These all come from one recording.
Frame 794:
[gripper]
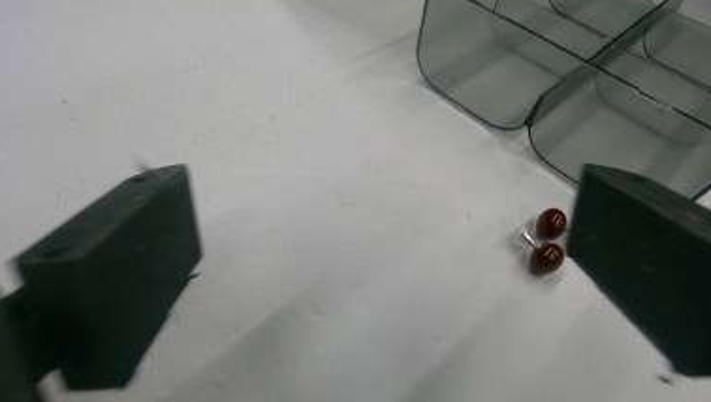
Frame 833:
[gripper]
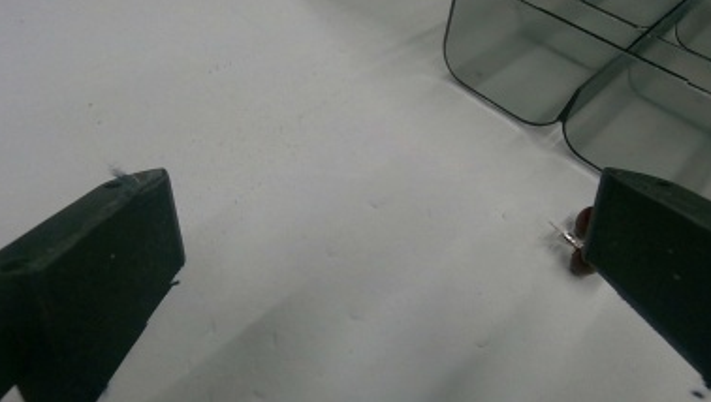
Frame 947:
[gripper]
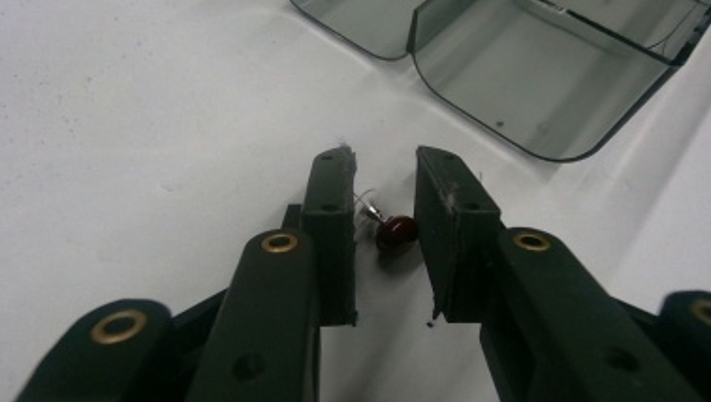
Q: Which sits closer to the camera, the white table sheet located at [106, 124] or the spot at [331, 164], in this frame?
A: The spot at [331, 164].
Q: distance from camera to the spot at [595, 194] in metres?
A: 0.119 m.
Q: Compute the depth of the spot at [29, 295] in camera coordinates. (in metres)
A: 0.099 m.
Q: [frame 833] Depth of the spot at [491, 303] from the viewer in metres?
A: 0.122 m.
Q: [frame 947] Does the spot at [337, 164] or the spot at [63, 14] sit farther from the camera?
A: The spot at [63, 14].
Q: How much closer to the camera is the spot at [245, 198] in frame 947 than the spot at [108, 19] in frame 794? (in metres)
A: 0.084 m.
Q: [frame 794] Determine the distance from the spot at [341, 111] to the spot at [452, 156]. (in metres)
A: 0.051 m.
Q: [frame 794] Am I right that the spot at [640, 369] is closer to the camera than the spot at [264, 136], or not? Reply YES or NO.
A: YES.
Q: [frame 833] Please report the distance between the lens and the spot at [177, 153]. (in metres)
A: 0.149 m.
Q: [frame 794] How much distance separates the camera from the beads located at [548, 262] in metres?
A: 0.131 m.
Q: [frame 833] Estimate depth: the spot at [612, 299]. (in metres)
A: 0.125 m.
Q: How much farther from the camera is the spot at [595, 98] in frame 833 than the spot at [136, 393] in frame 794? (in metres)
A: 0.079 m.
